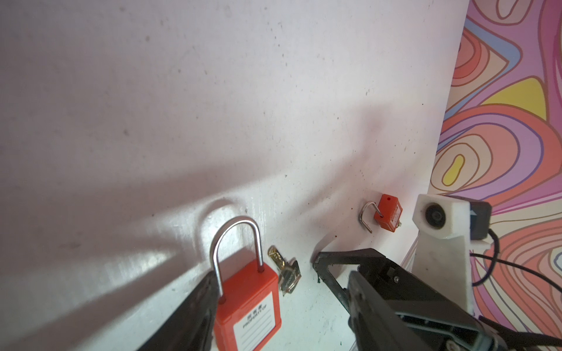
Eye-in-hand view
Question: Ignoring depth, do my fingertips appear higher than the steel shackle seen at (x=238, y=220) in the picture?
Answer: no

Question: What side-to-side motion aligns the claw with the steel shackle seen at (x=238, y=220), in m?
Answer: left: 0.024 m

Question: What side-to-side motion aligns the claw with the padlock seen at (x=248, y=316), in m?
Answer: left: 0.018 m

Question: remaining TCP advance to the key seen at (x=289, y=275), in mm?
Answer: 46 mm

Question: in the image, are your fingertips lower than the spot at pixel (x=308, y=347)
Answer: no

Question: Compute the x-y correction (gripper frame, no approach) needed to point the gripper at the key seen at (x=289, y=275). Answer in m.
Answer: right: 0.007 m; down: 0.055 m

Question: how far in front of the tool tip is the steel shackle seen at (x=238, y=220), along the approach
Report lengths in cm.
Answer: 2.7 cm

